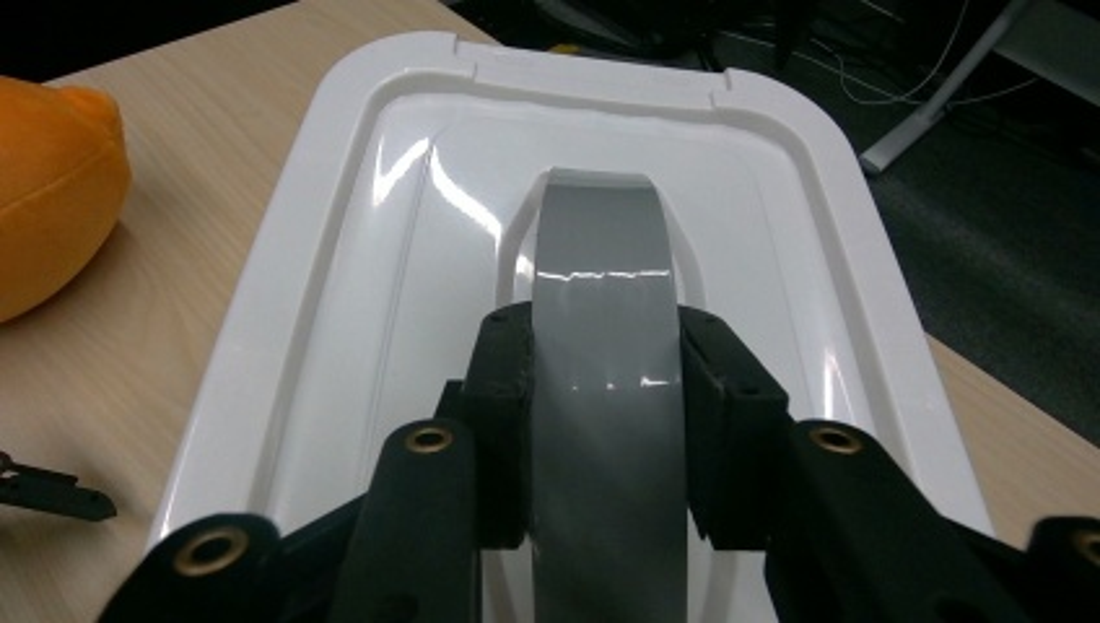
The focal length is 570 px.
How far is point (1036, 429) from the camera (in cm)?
35.6
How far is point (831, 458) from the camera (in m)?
0.067
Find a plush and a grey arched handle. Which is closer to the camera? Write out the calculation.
Plush: pixel (45, 195), depth ≈ 26.0 cm
Grey arched handle: pixel (603, 284), depth ≈ 10.0 cm
Depths: 10.0 < 26.0
Answer: grey arched handle
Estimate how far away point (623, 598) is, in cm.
8.7
